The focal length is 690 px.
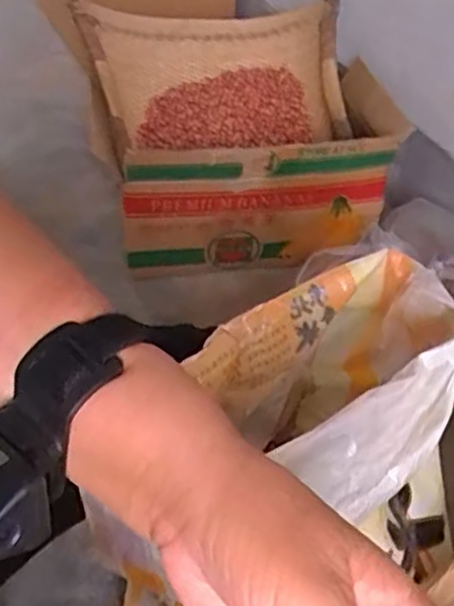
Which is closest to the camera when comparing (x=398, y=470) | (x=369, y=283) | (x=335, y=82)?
(x=398, y=470)

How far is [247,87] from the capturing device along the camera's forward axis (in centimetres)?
129.6

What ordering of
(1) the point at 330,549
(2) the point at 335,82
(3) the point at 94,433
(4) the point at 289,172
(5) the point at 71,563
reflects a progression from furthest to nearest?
1. (2) the point at 335,82
2. (4) the point at 289,172
3. (5) the point at 71,563
4. (3) the point at 94,433
5. (1) the point at 330,549

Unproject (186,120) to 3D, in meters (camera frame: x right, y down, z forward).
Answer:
(-0.075, -0.332, 1.238)

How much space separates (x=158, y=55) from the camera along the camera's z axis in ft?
4.30

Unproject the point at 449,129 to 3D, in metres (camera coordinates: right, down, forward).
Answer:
(0.382, -0.298, 1.162)

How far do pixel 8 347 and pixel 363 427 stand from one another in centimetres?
24.9

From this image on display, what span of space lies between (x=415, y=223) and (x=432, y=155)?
0.508 ft

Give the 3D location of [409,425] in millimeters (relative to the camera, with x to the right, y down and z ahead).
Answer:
(127, 85, 489)

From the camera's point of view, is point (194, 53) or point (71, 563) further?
point (194, 53)

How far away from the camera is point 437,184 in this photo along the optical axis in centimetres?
119.7

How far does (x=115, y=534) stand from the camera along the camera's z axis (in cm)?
48.1

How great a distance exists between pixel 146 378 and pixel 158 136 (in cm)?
98.5

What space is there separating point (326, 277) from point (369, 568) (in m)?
0.41

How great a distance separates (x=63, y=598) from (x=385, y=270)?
50.7 cm

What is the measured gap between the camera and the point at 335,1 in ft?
4.42

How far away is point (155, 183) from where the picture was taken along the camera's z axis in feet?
3.46

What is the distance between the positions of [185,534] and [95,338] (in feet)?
0.29

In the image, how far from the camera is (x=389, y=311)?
0.65 m

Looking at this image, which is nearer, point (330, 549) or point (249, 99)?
point (330, 549)

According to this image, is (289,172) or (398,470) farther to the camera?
(289,172)

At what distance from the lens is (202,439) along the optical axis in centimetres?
27.5

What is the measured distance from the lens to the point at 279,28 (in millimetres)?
1354
